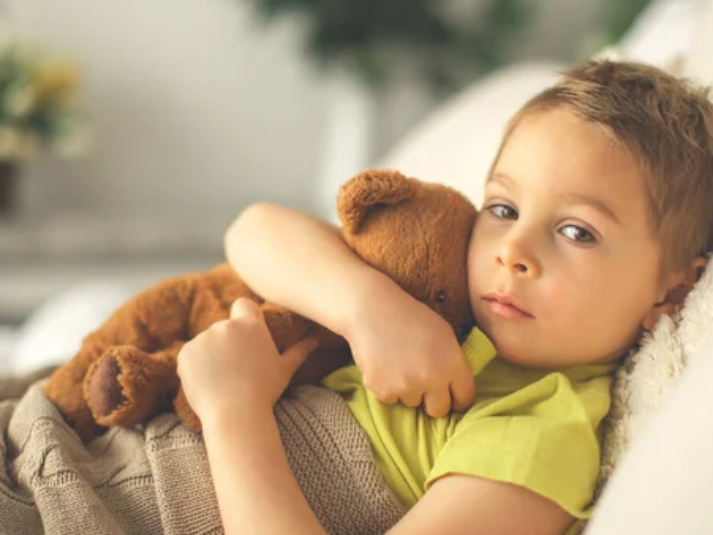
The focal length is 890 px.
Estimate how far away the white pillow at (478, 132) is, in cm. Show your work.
Endpoints: (556, 63), (470, 200)
Real span ≈ 24.0 cm
Span in pixels = √((556 - 470)² + (200 - 63)²) = 162 px
Distance from the camera = focal length × real span / span in pixels = 890 × 24.0 / 162 = 131.9 cm
